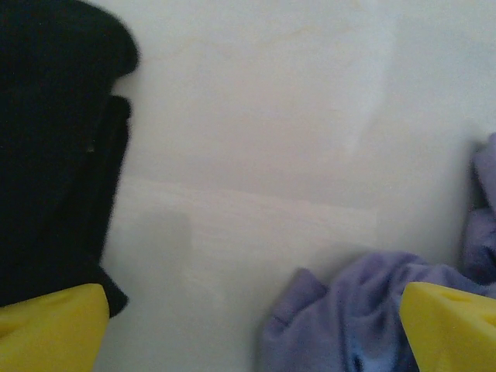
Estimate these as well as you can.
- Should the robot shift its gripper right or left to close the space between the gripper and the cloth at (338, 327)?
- Right.
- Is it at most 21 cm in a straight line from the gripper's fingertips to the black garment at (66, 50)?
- Yes.
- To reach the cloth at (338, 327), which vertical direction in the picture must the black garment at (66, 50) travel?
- Down.
